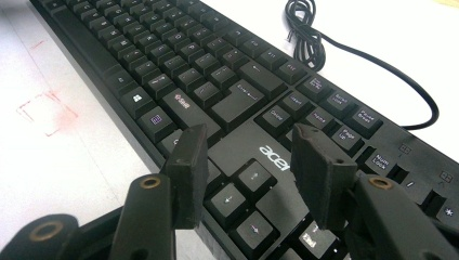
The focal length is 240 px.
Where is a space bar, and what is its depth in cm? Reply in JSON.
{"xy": [96, 54], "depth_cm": 18.5}
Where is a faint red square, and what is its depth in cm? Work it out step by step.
Pixel: (43, 111)
Endpoints: (36, 125), (58, 100)
Size in the image = √((58 − 36)² + (125 − 100)²) = 33 px
Actual size ≈ 2.4 cm
Distance = focal length × actual size ÷ size in the image = 240 × 2.4 ÷ 33 = 17.5 cm
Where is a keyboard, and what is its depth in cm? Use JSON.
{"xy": [182, 70], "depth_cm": 17.3}
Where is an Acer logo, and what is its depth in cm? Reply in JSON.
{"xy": [279, 161], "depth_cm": 13.4}
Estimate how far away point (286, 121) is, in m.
0.145
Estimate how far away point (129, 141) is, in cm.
15.9
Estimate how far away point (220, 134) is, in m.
0.143
